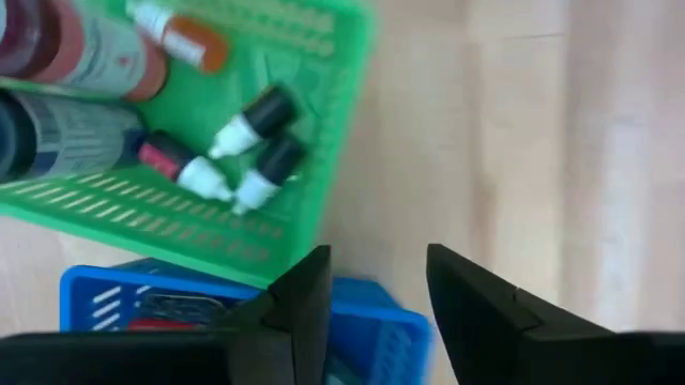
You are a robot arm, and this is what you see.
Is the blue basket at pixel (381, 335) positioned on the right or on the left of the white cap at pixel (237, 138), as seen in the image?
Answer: Right
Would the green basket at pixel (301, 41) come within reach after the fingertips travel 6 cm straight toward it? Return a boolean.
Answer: False
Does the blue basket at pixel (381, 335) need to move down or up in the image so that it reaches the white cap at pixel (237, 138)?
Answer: Up
